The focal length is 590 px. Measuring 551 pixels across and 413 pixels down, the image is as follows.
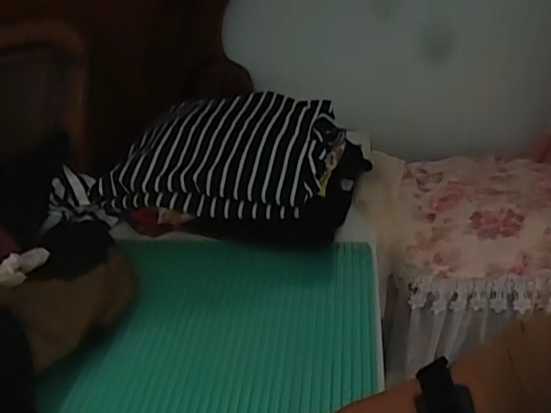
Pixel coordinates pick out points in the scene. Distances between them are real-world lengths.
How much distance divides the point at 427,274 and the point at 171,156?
39.6 centimetres

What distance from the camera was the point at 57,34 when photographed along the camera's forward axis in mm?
936

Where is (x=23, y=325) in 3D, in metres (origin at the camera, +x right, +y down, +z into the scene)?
(-0.267, 0.126, 0.623)

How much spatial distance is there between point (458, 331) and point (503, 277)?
0.105 m

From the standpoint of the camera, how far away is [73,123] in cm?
94.9

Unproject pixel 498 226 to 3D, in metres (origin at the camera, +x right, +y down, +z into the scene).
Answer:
(0.323, 0.028, 0.854)

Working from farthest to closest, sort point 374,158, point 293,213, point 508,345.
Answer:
point 374,158
point 293,213
point 508,345

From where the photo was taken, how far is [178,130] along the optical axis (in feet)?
2.941

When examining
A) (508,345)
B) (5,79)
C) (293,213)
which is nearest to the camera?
(508,345)

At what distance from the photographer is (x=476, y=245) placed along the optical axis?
842 millimetres

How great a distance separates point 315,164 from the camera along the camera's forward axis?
32.07 inches

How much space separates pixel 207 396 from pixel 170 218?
0.290 m

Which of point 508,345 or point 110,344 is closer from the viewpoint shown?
point 508,345

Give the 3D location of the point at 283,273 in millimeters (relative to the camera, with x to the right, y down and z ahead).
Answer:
(12, 94, 833)

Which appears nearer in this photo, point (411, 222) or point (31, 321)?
point (31, 321)

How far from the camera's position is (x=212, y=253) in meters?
0.847

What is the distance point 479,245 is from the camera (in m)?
0.841

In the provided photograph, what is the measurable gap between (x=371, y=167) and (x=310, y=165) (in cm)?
19.2

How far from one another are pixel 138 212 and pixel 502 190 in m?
0.555

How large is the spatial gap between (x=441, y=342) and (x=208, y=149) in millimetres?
443

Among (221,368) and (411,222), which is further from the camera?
(411,222)

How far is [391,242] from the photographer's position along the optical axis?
87.2cm

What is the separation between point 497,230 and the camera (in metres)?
0.851
